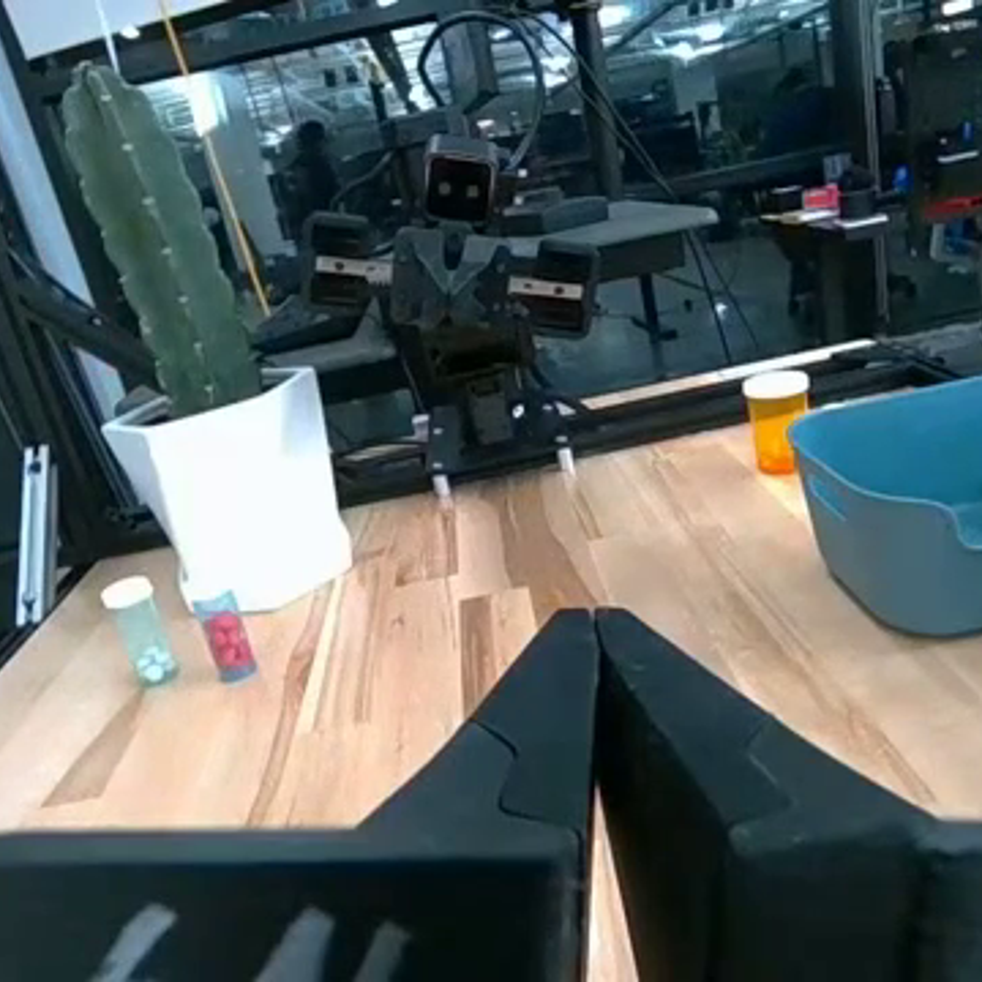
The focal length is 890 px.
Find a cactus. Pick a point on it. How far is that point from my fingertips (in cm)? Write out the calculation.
Where the fingertips would meet: at (602, 641), depth ~ 10.9 cm
Cactus: at (137, 192), depth ~ 54.7 cm
Ahead = object depth - fingertip depth = 54.7 - 10.9 = 43.8 cm
Right of the fingertips ~ -24.7 cm
Down from the fingertips ~ -20.5 cm
Distance = sqrt(ahead**2 + right**2 + down**2) = sqrt(43.8**2 + (-24.7)**2 + (-20.5)**2) = 54.3 cm
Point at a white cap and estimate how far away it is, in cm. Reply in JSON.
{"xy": [126, 590], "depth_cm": 51.8}
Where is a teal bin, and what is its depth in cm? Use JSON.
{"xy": [939, 465], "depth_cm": 51.1}
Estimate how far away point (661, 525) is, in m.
0.599
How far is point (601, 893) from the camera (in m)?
0.314
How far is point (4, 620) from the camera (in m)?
0.751
